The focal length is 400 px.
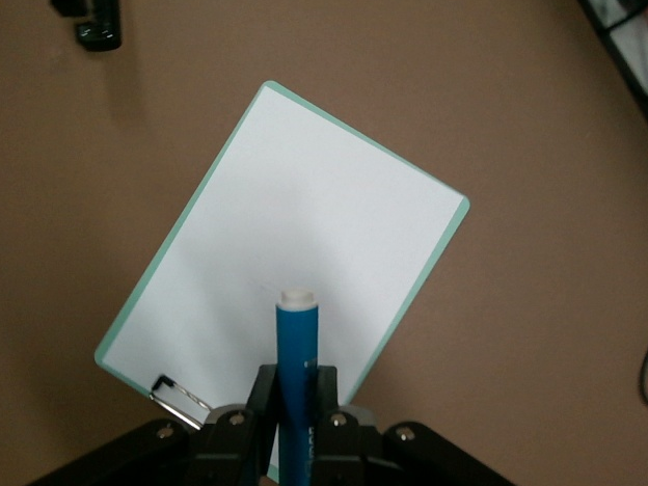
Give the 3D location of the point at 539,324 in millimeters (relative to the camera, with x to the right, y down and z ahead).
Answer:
(193, 73, 357)

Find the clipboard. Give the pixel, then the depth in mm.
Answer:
(302, 233), 368 mm

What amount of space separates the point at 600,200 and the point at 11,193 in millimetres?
550

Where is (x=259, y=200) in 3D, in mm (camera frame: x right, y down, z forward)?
(-60, -39, 371)

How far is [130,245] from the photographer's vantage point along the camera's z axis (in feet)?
1.233

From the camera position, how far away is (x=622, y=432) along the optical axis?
1.145 ft

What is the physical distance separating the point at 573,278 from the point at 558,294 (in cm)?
2.0

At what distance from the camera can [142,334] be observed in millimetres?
369

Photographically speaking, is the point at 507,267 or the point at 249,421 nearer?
the point at 249,421

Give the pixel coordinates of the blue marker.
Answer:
(300, 358)

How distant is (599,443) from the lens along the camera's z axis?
1.147ft

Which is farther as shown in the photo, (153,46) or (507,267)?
(153,46)

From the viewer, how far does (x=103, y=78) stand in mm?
384

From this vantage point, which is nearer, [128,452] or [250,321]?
[128,452]

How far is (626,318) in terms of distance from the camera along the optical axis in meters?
0.354

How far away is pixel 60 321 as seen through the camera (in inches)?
14.77

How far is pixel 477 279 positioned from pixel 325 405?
27.1cm

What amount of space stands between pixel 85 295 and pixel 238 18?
29.9cm

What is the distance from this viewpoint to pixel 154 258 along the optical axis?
373 millimetres
